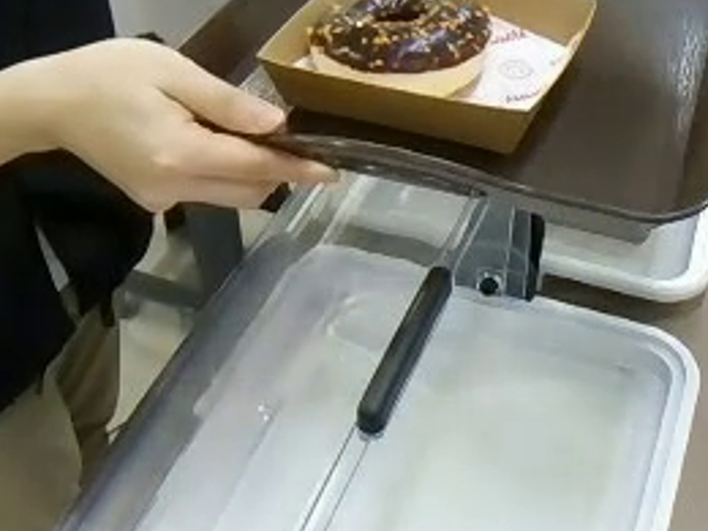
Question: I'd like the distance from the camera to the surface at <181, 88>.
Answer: 0.473 meters.

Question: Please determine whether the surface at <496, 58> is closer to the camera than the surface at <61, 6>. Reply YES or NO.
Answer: YES.

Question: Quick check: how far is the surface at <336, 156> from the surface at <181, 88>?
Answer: 0.084 meters.

